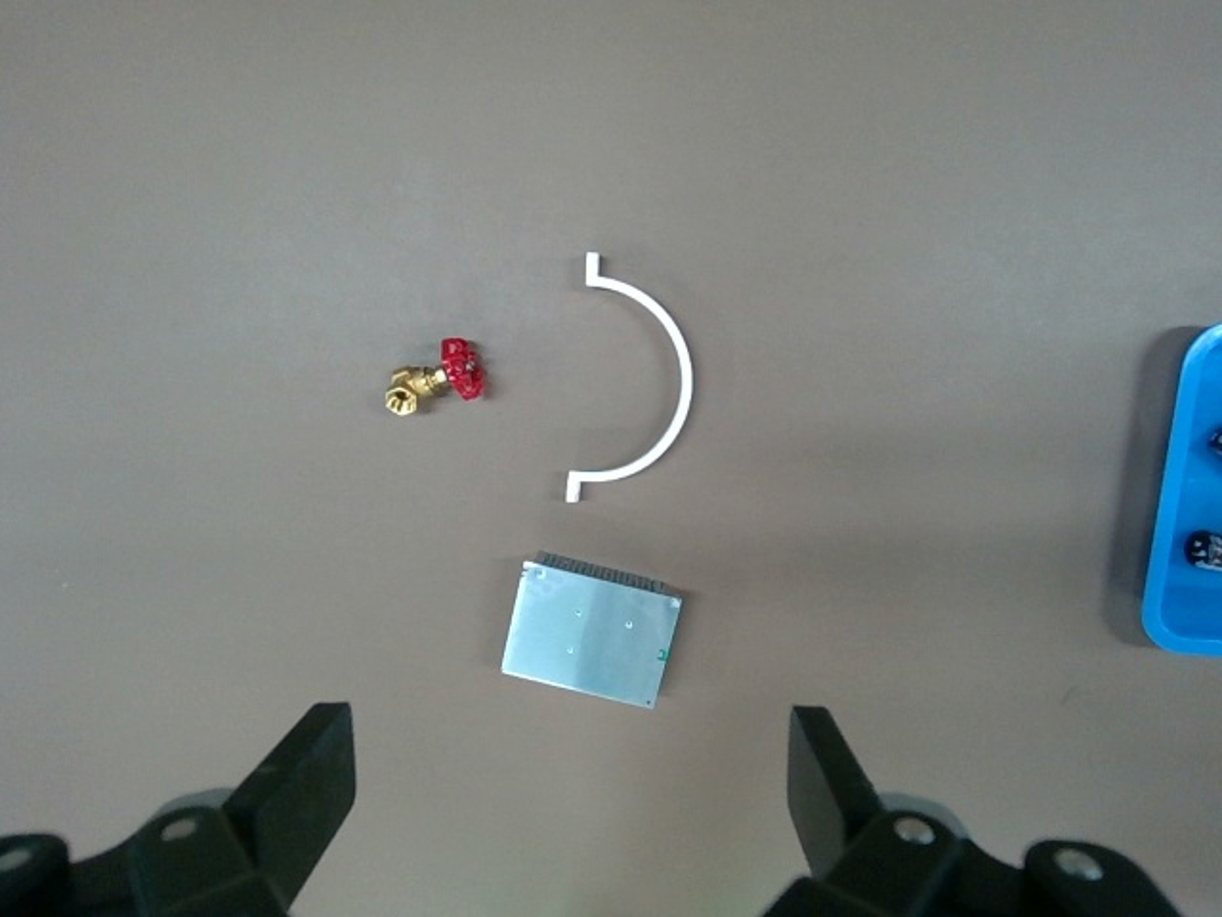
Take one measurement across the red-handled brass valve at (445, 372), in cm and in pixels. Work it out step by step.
Actual size ≈ 7.3 cm
Edges: (389, 386), (480, 364)
Apparent size = sqrt((480 - 389)^2 + (386 - 364)^2) = 94 px
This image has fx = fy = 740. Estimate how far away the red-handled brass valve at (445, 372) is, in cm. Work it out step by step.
Distance from the camera = focal length * actual size / apparent size = 740 * 7.3 / 94 = 57.5 cm
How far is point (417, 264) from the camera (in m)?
0.600
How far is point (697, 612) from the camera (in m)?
0.631
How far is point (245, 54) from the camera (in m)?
0.582
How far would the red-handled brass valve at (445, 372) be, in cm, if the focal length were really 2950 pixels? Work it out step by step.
Distance from the camera = focal length * actual size / apparent size = 2950 * 7.3 / 94 = 229.1 cm
